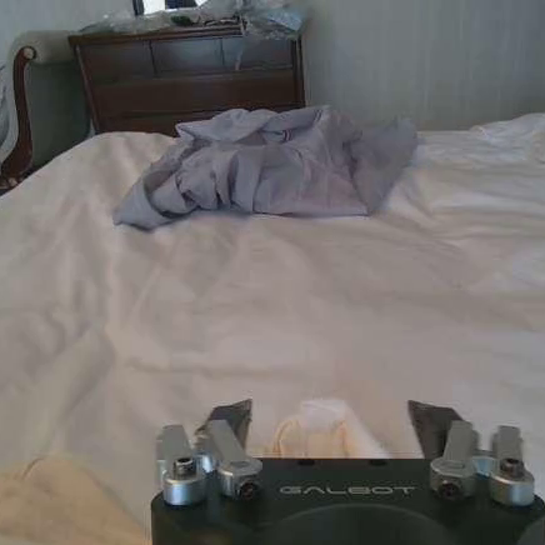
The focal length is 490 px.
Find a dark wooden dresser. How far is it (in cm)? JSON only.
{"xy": [155, 80], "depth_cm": 252.3}
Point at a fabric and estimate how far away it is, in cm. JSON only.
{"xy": [303, 161], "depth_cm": 77.4}
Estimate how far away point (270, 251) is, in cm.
61.1
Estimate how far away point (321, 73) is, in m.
2.959
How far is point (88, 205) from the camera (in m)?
0.825
